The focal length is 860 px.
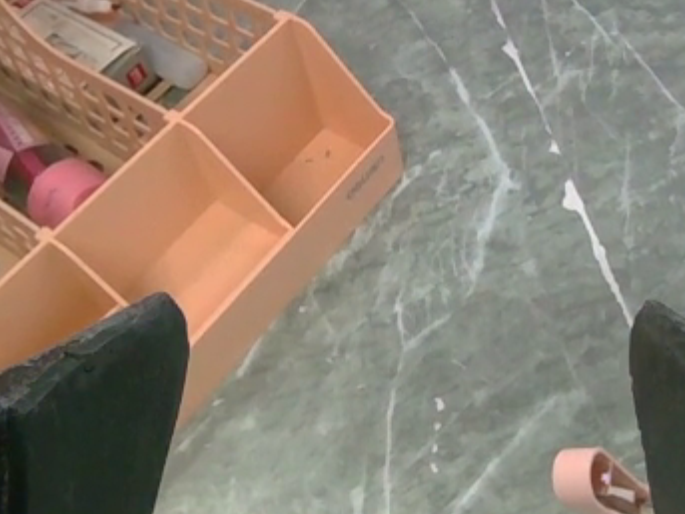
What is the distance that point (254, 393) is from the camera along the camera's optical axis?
17.05 inches

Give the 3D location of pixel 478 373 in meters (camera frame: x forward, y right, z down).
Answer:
(0.414, 0.066, 0.055)

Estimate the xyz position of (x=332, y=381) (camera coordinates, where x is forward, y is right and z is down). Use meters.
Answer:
(0.428, -0.003, 0.060)

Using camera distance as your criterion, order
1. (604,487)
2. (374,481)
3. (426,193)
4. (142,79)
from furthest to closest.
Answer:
(142,79) > (426,193) > (374,481) > (604,487)

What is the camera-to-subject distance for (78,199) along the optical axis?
46.3cm

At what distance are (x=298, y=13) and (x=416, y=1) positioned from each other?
0.080 m

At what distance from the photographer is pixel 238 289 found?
0.417 m

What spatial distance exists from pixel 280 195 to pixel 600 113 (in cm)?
19.0

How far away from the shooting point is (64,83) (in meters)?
0.491

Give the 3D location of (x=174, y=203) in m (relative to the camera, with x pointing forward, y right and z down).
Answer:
(0.444, -0.083, -0.028)

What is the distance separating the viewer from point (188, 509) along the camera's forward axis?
408mm

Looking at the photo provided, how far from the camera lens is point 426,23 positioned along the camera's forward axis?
1.815 ft

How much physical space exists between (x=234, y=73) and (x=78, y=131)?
15.2 cm

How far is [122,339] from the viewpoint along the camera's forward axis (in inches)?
4.88

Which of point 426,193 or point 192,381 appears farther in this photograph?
point 426,193

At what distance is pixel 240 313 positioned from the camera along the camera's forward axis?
0.424m

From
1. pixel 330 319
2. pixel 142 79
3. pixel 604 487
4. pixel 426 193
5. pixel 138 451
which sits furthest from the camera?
pixel 142 79

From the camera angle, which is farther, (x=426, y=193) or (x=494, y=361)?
(x=426, y=193)

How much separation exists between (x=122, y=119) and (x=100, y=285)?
4.67 inches

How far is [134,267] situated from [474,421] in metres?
0.183

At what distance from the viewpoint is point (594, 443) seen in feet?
1.261

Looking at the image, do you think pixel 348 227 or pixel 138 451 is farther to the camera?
pixel 348 227

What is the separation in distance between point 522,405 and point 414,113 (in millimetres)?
196
